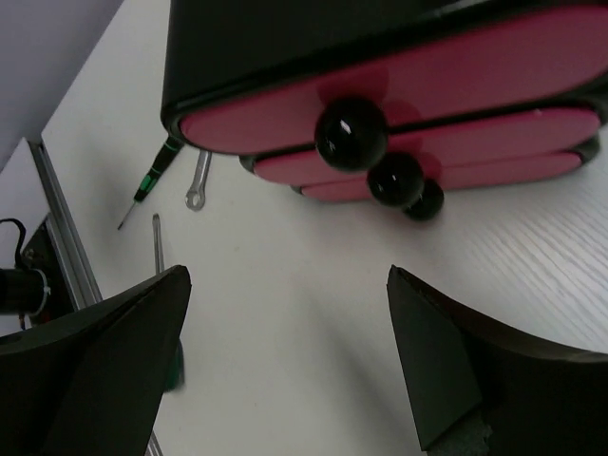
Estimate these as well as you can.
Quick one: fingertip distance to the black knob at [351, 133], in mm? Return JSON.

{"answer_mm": 60}

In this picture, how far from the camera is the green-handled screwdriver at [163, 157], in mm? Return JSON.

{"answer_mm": 429}

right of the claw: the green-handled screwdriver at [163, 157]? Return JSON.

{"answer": false}

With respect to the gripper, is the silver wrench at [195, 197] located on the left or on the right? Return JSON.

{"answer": "left"}

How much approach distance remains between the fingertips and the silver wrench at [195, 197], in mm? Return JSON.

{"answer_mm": 207}

